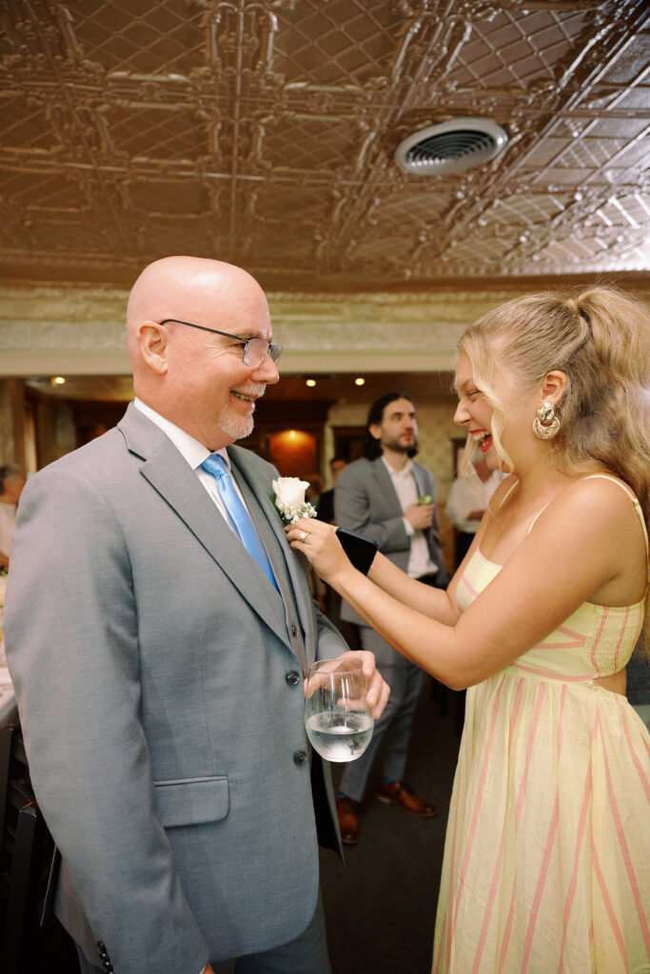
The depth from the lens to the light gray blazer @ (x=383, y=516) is 233.2 cm.
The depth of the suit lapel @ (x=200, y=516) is 94.0 cm.
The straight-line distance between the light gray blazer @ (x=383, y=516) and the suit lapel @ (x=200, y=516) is 143.6 cm.
